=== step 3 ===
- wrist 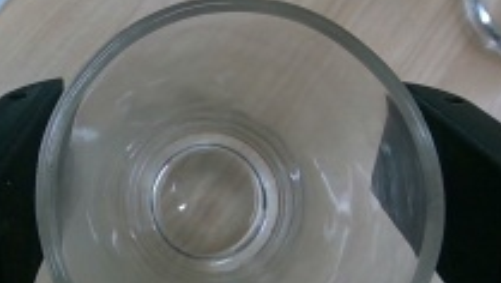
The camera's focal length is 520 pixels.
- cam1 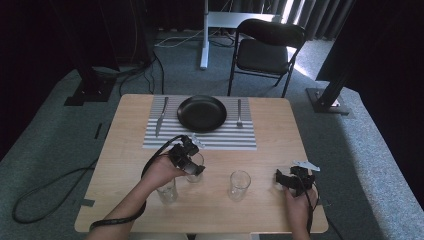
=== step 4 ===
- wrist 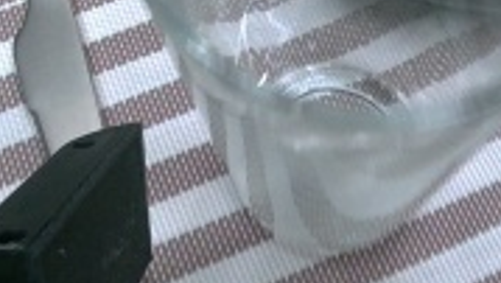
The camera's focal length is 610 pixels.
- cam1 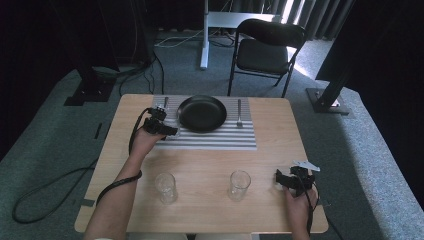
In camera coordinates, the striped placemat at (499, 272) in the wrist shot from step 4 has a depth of 16.3 centimetres.
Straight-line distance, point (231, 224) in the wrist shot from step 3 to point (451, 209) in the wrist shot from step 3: 10.7 centimetres.
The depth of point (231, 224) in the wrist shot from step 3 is 18.9 centimetres.
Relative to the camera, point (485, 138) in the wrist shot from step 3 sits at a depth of 8.7 centimetres.
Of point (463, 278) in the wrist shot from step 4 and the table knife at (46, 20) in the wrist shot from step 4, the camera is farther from the table knife at (46, 20) in the wrist shot from step 4.
